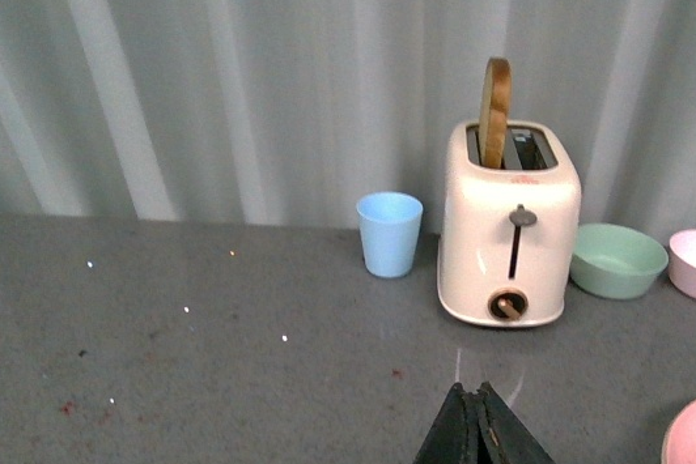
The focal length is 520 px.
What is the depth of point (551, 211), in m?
0.474
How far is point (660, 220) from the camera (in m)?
0.716
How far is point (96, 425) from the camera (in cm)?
44.1
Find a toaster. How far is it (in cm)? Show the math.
Pixel: (512, 216)
Edges: (444, 218), (575, 230)
Apparent size = sqrt((575 - 444)**2 + (230 - 218)**2) = 132 px
Physical size ~ 12.7 cm
Distance = focal length * physical size / apparent size = 520 * 12.7 / 132 = 50.0 cm
